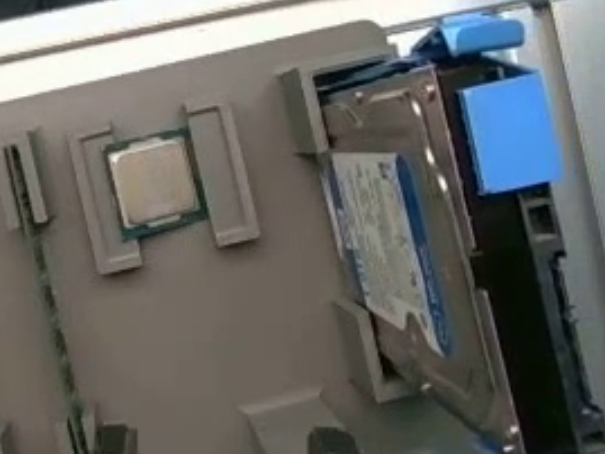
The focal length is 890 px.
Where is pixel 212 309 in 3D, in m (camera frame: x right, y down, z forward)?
(-0.037, 0.033, 0.364)

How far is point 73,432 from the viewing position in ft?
1.11

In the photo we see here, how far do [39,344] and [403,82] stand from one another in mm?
192

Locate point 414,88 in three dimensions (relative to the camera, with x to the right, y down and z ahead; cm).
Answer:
(2.9, -3.6, 23.7)

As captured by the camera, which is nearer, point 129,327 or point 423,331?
point 423,331

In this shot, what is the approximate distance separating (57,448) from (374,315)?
0.450ft

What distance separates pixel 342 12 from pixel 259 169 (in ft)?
0.25

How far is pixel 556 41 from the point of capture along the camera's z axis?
0.39 m

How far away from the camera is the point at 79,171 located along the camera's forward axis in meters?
0.34

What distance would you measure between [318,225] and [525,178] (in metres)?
0.15

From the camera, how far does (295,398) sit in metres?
0.37

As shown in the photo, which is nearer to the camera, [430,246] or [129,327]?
[430,246]

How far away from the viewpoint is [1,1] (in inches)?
44.27

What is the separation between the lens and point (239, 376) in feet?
1.21

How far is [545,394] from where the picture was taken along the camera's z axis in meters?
0.23

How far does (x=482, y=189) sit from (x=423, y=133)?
0.02 meters

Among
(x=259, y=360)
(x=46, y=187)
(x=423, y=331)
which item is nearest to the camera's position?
(x=423, y=331)

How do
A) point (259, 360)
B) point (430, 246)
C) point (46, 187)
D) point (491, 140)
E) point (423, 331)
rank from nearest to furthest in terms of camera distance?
point (491, 140) < point (430, 246) < point (423, 331) < point (46, 187) < point (259, 360)

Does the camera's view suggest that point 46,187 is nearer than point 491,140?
No

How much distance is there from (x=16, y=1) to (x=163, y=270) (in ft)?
2.93

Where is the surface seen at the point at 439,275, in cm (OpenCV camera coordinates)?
(3.6, 1.2, 25.3)

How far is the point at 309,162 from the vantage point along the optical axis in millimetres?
366

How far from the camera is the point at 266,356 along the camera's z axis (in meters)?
0.37
